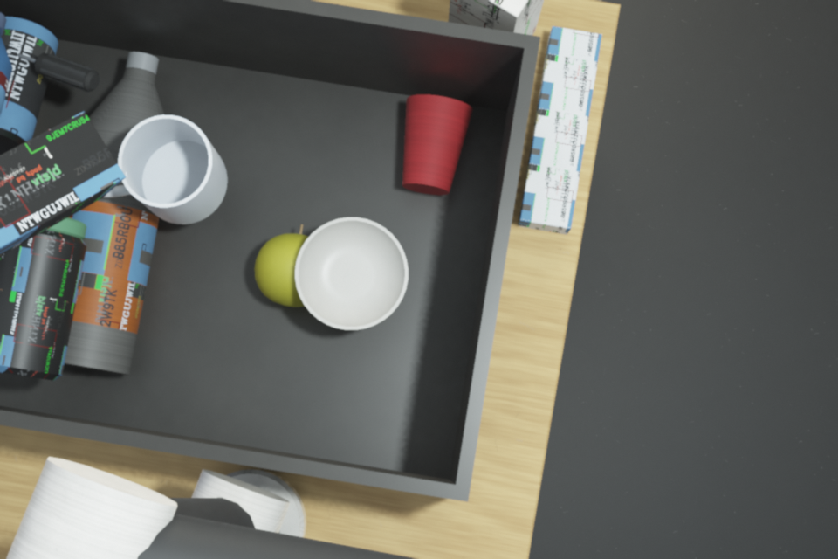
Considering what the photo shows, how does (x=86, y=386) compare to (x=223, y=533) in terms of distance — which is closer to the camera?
(x=223, y=533)

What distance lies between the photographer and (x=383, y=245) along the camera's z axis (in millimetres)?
1282

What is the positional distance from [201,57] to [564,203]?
0.393 meters

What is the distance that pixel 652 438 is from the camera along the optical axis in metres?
2.251

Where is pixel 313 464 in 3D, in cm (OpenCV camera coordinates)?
(-8.7, 15.2, 111.5)

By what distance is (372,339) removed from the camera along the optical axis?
1.346 m

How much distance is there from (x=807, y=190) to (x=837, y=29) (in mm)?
291

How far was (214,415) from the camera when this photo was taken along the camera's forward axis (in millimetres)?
1336

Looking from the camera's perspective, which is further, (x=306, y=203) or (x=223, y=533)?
(x=306, y=203)

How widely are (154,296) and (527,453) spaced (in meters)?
0.403

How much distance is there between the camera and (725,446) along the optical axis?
88.56 inches

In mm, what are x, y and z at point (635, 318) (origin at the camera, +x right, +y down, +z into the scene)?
(364, 65, 2276)

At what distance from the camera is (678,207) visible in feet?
7.547

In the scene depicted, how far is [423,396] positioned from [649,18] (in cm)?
121.9

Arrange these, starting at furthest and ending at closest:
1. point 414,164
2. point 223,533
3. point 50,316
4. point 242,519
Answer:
point 414,164
point 50,316
point 242,519
point 223,533

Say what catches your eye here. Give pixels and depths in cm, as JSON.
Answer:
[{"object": "box", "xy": [559, 130], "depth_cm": 133.9}, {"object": "jar", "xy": [40, 300], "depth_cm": 119.4}]

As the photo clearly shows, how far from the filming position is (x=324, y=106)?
1376 millimetres

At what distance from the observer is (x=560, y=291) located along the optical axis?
1356 mm
